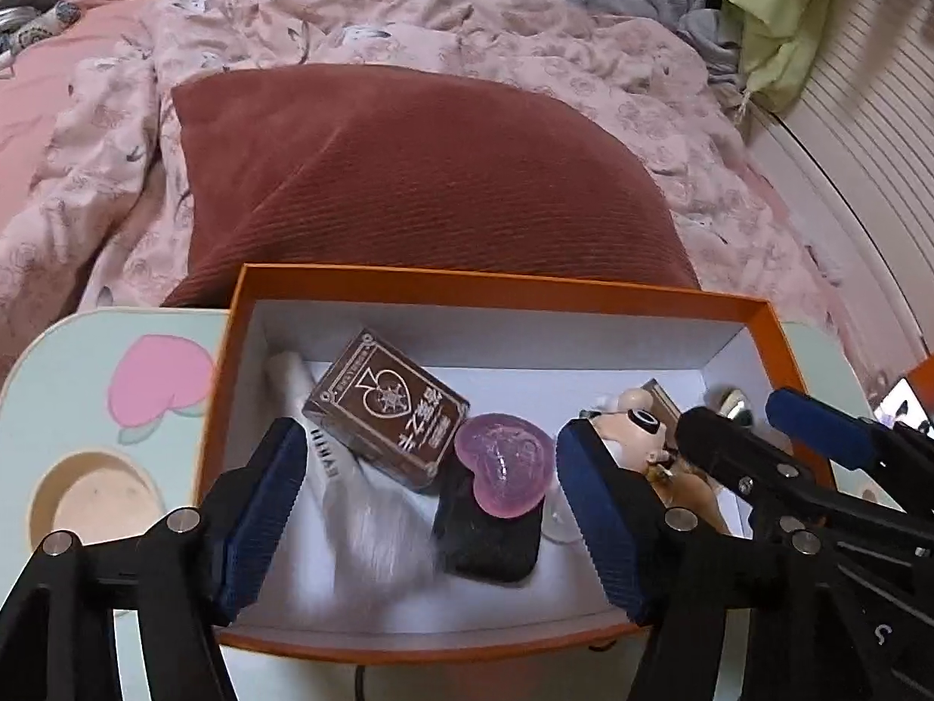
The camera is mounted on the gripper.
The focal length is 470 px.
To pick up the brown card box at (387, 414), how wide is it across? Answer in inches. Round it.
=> It's about 2 inches across.
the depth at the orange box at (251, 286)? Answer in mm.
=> 162 millimetres from the camera.
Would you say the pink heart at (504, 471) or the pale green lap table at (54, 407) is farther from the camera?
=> The pale green lap table.
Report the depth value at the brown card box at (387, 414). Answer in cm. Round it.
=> The depth is 17 centimetres.
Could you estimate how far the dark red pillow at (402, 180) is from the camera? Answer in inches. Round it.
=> The camera is 9 inches from the dark red pillow at (402, 180).
